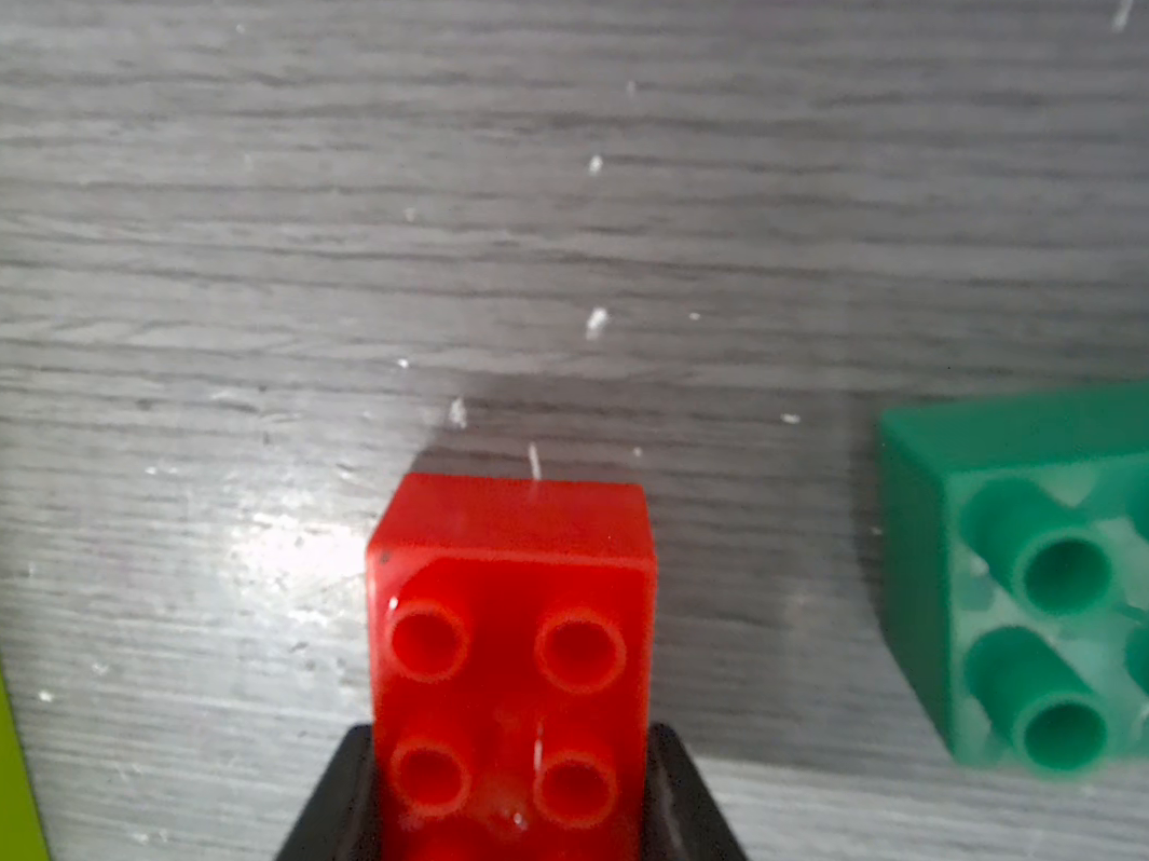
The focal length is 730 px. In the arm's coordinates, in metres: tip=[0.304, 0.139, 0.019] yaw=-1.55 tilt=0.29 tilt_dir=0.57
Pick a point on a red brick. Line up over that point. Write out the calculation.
Red brick: pixel (515, 587)
Where the gripper would land: (522, 759)
Gap right in the picture ~ 0.001 m
Gap up in the picture ~ 0.030 m
Picture right, in the arm's axes = (cos(yaw), sin(yaw)) = (cos(-1.55), sin(-1.55)) = (0.021, -1.000)
Picture up, in the arm's axes = (-sin(yaw), cos(yaw)) = (1.000, 0.021)
Move = gap right * picture right + gap up * picture up = 0.001 * (0.021, -1.000) + 0.030 * (1.000, 0.021) = (0.030, 0.000) m
New position = tip + move = (0.304, 0.139) + (0.030, 0.000) = (0.334, 0.139) m
Length of the move = sqrt(0.030**2 + 0.000**2) = 0.030 m
Lined up before moving (within 0.02 m)? 0.030 >= 0.02, so no
